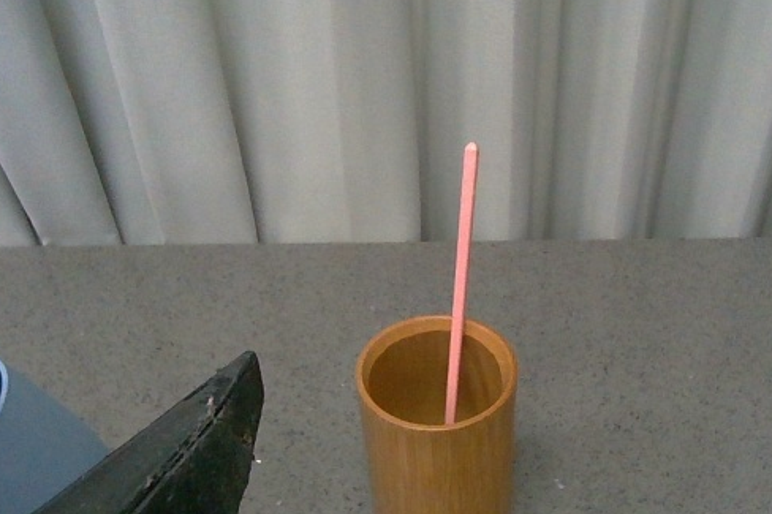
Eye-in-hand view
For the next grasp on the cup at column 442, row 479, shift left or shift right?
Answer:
Left.
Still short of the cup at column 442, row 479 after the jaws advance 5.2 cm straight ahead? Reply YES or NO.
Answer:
YES.
